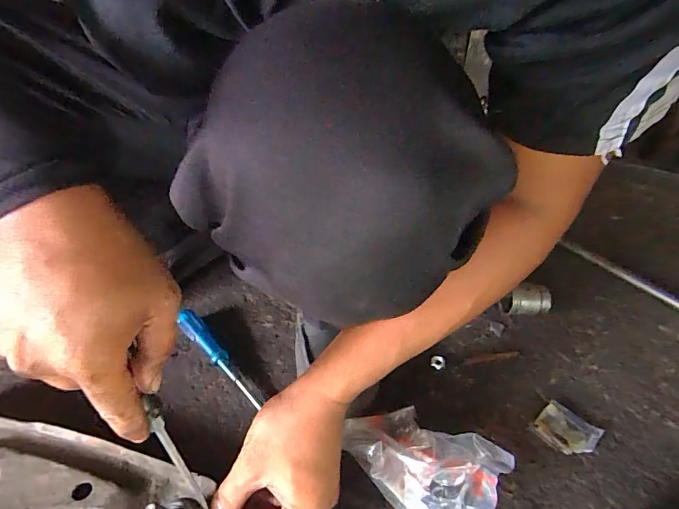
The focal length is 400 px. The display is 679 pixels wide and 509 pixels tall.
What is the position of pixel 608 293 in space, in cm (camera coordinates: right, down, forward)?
(44.6, 6.5, 67.2)

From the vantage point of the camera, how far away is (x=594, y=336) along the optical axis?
0.585 metres

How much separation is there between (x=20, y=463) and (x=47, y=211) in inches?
12.10

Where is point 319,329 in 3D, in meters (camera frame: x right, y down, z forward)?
(-0.024, 0.091, 0.487)

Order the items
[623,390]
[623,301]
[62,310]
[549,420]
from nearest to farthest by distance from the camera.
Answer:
1. [62,310]
2. [549,420]
3. [623,390]
4. [623,301]

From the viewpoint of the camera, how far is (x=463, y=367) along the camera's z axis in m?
0.527

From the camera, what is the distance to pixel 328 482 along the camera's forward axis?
1.082ft

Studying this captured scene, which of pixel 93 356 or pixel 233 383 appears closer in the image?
pixel 93 356

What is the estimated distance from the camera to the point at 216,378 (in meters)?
0.501

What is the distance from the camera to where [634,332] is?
1.987 feet

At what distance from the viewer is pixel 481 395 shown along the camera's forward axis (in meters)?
0.495

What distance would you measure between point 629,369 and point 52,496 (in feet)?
2.184

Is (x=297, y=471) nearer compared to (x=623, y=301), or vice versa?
(x=297, y=471)

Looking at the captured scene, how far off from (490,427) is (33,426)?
48.5 cm

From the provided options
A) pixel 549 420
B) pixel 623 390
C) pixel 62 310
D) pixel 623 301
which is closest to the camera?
pixel 62 310

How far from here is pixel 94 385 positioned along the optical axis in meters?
0.221

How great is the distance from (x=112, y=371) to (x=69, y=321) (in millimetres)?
37

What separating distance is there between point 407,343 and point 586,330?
0.401m

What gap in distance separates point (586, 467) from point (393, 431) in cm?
20.1

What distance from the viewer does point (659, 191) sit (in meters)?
1.075

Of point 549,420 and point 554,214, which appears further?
point 549,420

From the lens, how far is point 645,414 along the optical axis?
0.480 meters

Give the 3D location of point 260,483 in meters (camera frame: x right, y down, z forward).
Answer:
(-0.062, 0.181, 0.319)
